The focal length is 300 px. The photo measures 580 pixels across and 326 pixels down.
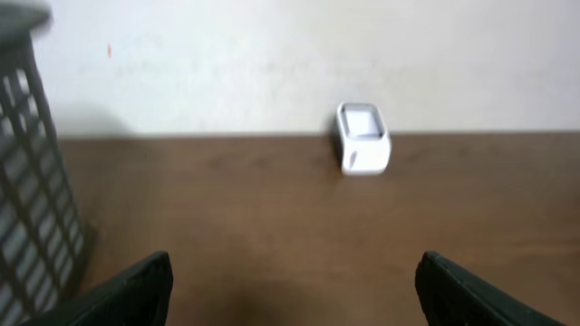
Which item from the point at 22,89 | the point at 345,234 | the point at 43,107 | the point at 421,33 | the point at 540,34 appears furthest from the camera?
the point at 540,34

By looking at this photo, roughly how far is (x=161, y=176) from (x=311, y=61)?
339 mm

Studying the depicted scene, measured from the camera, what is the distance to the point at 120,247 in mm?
381

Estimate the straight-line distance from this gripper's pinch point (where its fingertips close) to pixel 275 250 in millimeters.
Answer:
317

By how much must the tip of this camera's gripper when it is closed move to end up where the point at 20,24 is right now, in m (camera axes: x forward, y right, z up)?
(0.103, -0.184, 0.128)

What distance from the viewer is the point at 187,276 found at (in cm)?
35.8

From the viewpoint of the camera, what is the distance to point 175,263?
37.0cm

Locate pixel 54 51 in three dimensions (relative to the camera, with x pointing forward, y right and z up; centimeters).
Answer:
(47.9, -39.2, 18.5)

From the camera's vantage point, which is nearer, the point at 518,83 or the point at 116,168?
the point at 116,168

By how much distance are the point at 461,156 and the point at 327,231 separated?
1.249 feet

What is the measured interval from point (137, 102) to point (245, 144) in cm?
21.5

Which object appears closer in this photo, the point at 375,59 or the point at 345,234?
the point at 345,234

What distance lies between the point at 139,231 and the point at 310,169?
0.293 meters

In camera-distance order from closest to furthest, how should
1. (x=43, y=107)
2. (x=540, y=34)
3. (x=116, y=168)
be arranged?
(x=43, y=107)
(x=116, y=168)
(x=540, y=34)

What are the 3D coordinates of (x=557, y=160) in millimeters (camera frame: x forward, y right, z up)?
(642, 584, 6)

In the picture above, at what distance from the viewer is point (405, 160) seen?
0.594 m

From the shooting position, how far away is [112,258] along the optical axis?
0.369 meters

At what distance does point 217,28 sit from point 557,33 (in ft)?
2.215

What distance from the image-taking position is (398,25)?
0.538 m

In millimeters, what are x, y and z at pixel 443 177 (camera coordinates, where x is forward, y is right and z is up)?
(560, 288, -28)

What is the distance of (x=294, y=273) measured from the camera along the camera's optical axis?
0.373m

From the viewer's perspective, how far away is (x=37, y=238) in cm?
24.5

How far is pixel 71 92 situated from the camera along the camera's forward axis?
521mm

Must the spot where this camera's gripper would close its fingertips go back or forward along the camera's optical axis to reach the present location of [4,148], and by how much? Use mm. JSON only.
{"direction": "forward", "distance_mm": 110}

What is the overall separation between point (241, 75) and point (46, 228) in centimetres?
38.6

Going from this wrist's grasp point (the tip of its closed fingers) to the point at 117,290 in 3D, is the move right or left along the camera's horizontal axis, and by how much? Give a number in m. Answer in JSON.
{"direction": "left", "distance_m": 0.041}

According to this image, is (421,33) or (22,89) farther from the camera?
(421,33)
